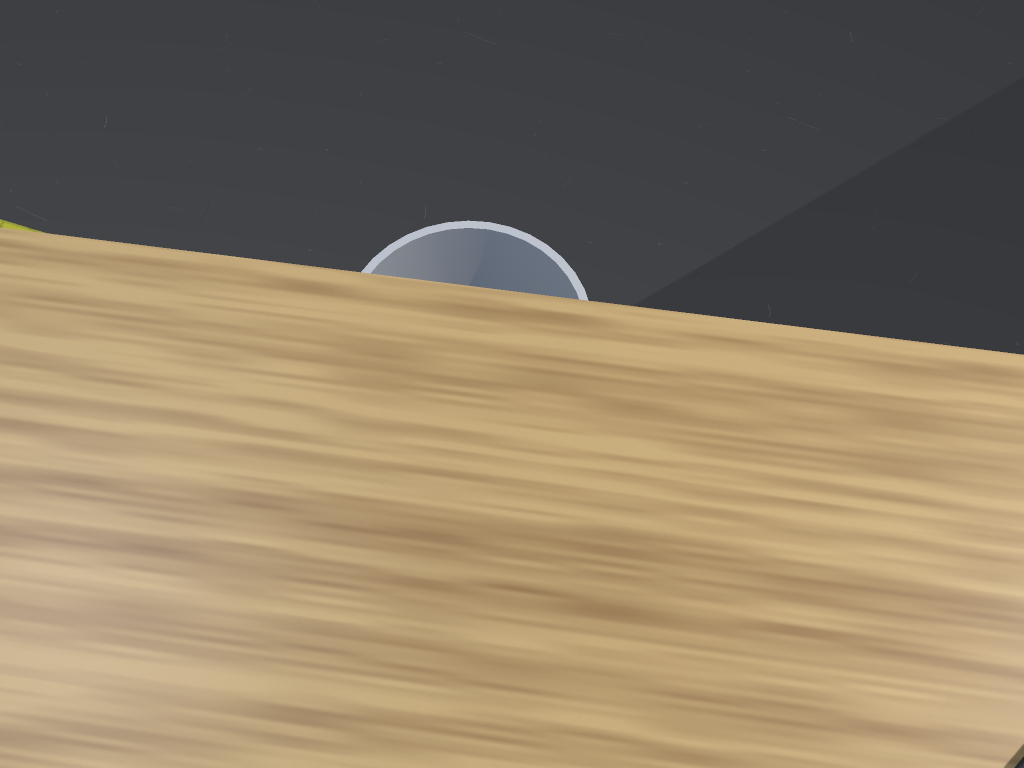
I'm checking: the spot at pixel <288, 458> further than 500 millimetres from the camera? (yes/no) No
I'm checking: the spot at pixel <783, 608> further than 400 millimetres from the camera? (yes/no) No
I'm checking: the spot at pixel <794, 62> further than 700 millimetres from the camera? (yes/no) Yes
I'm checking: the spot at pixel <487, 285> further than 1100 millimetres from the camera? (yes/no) No
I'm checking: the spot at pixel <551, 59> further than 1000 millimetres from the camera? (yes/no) Yes
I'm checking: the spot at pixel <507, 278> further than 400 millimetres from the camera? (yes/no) Yes
